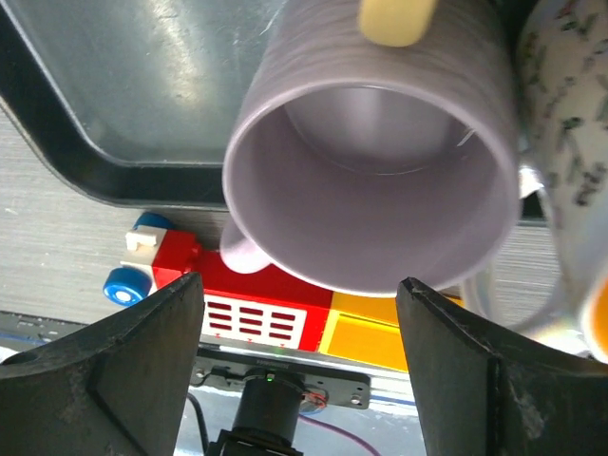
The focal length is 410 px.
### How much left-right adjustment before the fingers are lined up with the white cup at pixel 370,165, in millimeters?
37 millimeters right

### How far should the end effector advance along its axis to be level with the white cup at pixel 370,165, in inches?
3.4 inches

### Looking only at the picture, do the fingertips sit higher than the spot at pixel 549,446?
yes

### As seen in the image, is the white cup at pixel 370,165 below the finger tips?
no

